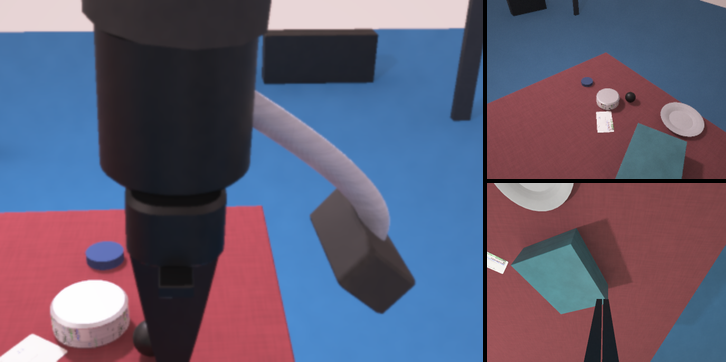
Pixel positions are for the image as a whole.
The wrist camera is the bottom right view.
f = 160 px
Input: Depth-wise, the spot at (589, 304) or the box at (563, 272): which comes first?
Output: The box at (563, 272).
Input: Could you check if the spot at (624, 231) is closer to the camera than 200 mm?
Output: No.
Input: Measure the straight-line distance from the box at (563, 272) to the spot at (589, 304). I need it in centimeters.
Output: Approx. 12 cm.
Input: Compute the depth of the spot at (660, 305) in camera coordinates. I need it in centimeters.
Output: Approx. 51 cm.
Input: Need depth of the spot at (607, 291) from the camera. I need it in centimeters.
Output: Approx. 42 cm.
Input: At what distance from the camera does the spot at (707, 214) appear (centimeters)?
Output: Approx. 31 cm.
